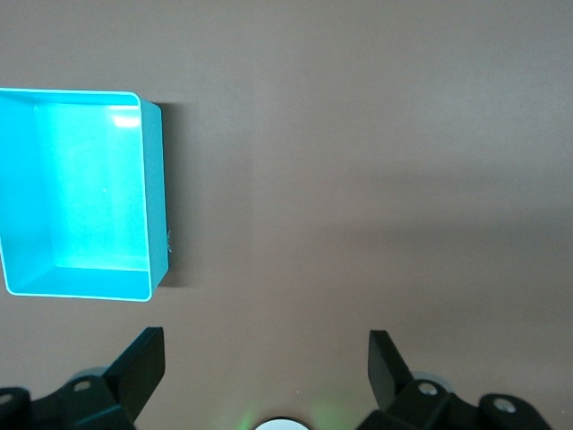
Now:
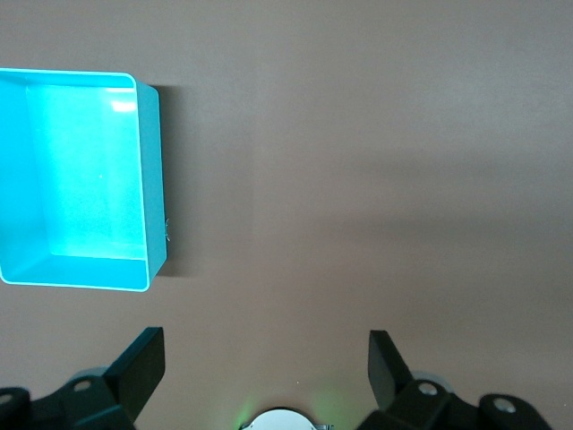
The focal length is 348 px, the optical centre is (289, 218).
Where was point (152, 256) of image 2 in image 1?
[154, 267]
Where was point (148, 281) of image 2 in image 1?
[150, 292]
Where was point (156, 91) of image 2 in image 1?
[159, 108]
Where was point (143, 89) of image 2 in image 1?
[147, 106]
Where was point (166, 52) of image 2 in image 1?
[168, 71]
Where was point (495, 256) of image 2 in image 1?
[489, 264]
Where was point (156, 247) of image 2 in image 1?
[158, 258]
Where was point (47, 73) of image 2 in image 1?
[56, 93]
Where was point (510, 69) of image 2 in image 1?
[497, 84]
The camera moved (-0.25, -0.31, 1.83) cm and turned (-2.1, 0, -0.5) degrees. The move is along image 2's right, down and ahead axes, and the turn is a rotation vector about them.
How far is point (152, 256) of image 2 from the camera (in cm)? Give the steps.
In image 1: (154, 267)
Lens distortion: small
Without the rotation = (154, 267) rotated by (2.1, 0, 0.5) degrees = (154, 253)
Disparity in y = 253 - 256 = -3 px, too small to triangulate
Estimated depth ≈ 56.7 cm
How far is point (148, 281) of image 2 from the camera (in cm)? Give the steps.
In image 1: (150, 292)
Lens distortion: small
Without the rotation = (150, 292) rotated by (2.1, 0, 0.5) degrees = (150, 278)
Disparity in y = 278 - 281 = -3 px, too small to triangulate
Estimated depth ≈ 54.5 cm
